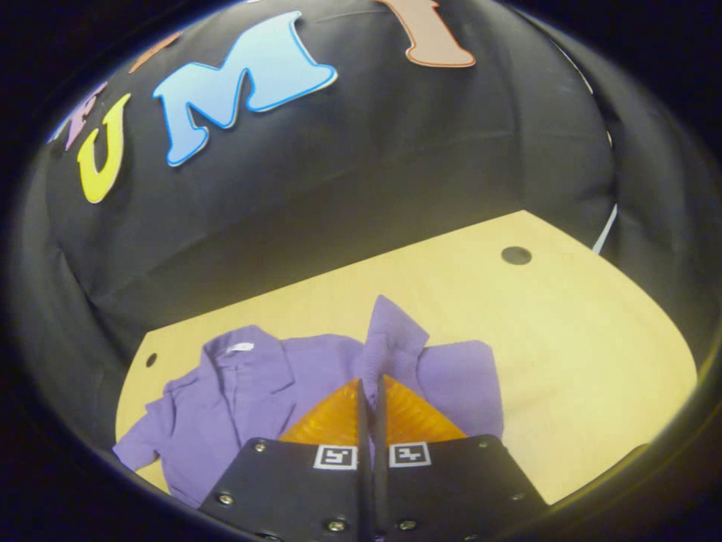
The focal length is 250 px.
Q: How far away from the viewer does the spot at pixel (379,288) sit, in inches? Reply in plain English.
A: The spot at pixel (379,288) sits 15.2 inches from the camera.
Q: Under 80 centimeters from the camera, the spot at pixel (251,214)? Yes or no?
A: Yes
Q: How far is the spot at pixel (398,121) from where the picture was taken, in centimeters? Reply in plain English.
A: In camera coordinates, the spot at pixel (398,121) has a depth of 32.6 centimeters.
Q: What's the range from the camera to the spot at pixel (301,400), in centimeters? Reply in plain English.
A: Along the camera's viewing axis, the spot at pixel (301,400) is 23.1 centimeters out.
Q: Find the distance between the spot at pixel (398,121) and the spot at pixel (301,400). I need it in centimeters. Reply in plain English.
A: The spot at pixel (398,121) and the spot at pixel (301,400) sit about 47.9 centimeters from each other.
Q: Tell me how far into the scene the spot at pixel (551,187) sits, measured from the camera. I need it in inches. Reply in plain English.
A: The z-distance from the camera to the spot at pixel (551,187) is 15.8 inches.
